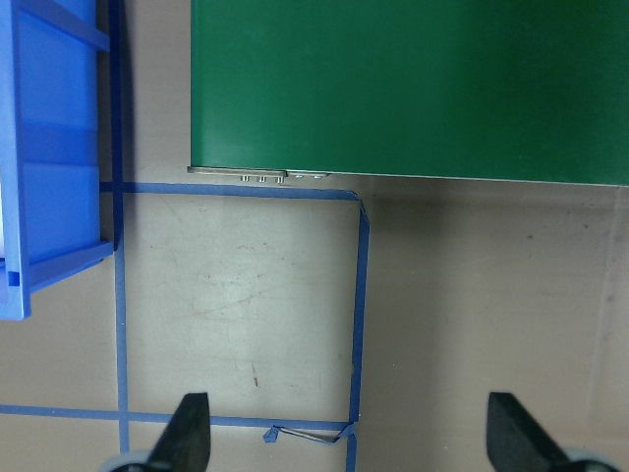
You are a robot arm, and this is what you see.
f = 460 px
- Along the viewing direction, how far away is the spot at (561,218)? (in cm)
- About 43.8 centimeters.
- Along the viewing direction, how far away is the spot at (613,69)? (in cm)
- About 35.0 centimeters.
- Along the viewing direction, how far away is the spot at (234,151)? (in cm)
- About 36.2 centimeters.
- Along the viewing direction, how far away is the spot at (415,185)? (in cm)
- About 43.5 centimeters.
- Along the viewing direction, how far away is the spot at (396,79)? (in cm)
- About 35.3 centimeters.
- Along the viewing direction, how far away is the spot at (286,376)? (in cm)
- About 46.7 centimeters.
